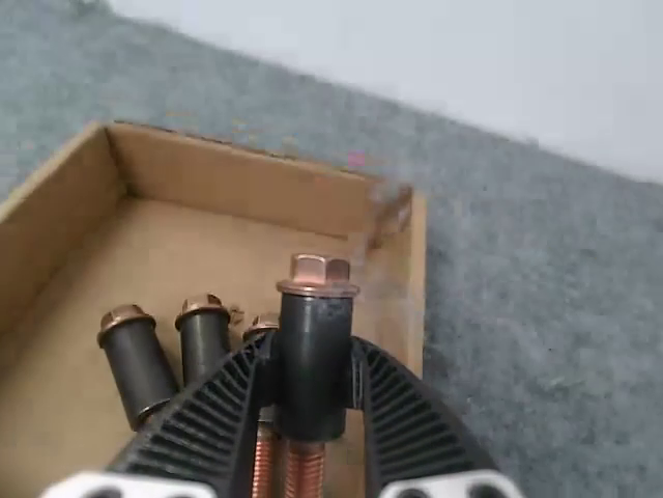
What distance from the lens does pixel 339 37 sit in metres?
0.37

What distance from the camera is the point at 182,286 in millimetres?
222

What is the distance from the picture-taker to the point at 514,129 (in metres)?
0.39

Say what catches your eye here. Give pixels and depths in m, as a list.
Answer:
- pale wall [465,62]: 0.360 m

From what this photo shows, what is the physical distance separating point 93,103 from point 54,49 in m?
0.09

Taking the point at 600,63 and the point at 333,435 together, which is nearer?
the point at 333,435

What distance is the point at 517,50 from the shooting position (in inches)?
13.63

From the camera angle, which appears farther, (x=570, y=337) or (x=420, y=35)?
(x=420, y=35)

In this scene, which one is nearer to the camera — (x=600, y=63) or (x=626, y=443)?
(x=626, y=443)

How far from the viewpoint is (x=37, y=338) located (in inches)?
7.68

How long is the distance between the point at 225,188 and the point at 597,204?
0.867 feet

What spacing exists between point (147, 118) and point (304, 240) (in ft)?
0.51

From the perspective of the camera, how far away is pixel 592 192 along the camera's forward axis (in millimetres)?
351

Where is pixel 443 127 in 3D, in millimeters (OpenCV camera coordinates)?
(81, -97, 369)

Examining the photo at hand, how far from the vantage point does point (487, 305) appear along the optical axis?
0.825 feet

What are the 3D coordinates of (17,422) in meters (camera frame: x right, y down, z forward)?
(-0.117, 0.062, 0.168)

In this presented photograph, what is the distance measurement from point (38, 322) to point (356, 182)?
0.505ft

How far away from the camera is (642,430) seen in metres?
0.21
